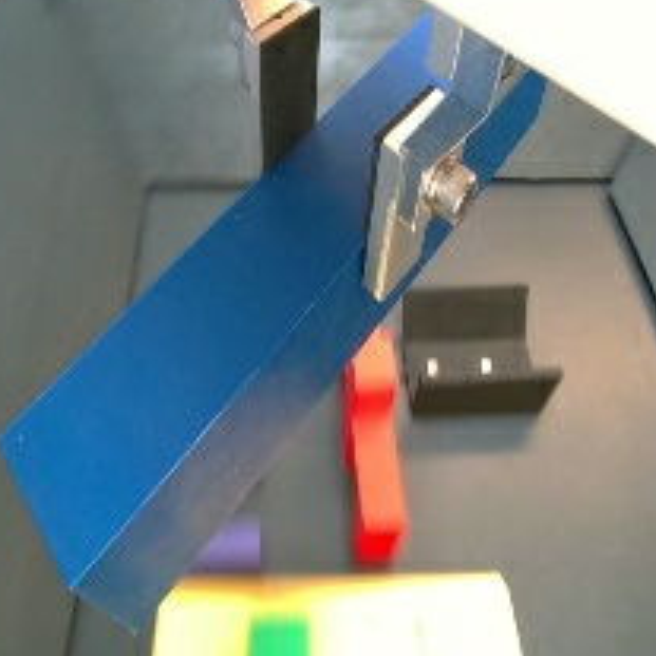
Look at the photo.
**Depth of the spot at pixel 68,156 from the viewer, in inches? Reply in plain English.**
The z-distance from the camera to the spot at pixel 68,156 is 18.8 in.

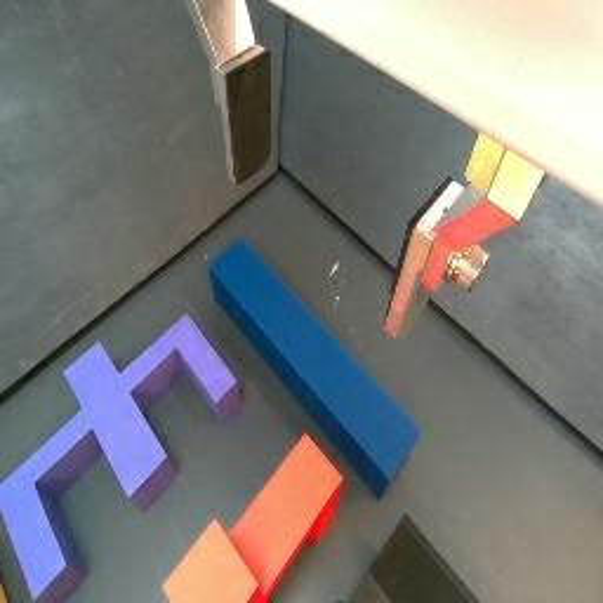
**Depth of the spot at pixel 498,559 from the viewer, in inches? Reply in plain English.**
The z-distance from the camera to the spot at pixel 498,559 is 9.9 in.

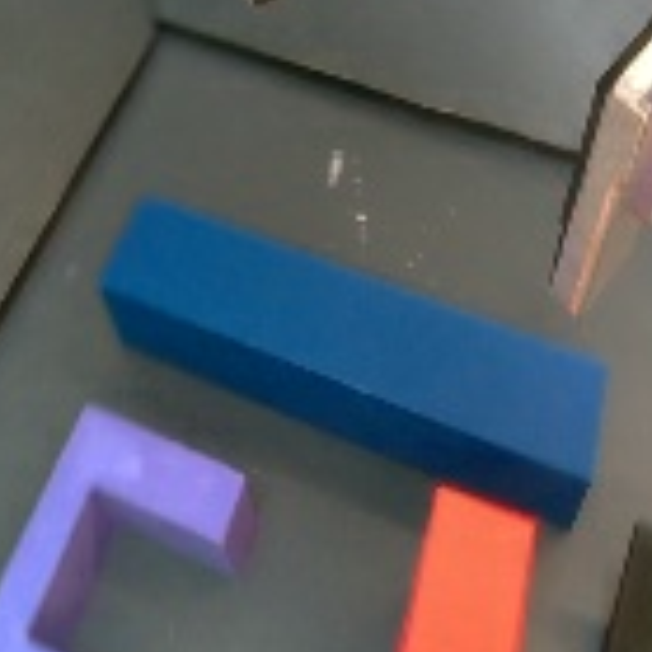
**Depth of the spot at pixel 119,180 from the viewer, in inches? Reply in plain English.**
The z-distance from the camera to the spot at pixel 119,180 is 14.6 in.

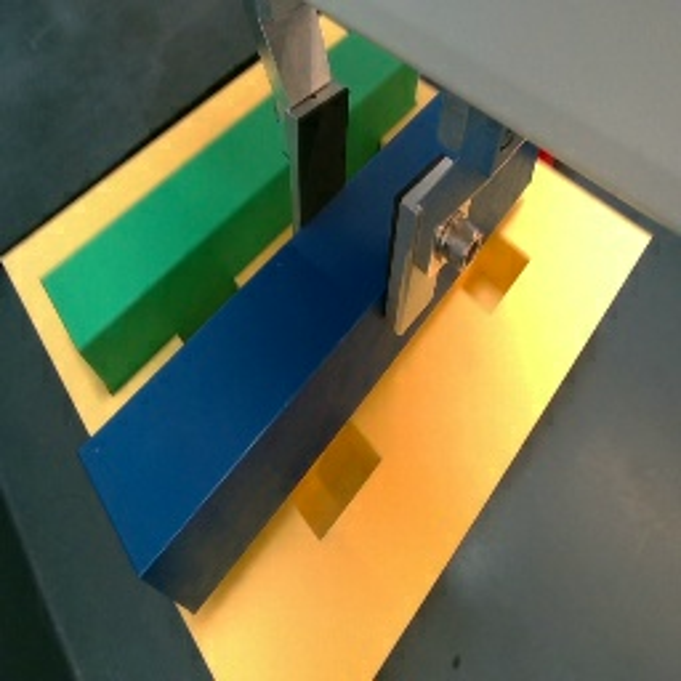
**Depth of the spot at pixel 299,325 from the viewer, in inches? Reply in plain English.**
The z-distance from the camera to the spot at pixel 299,325 is 4.9 in.

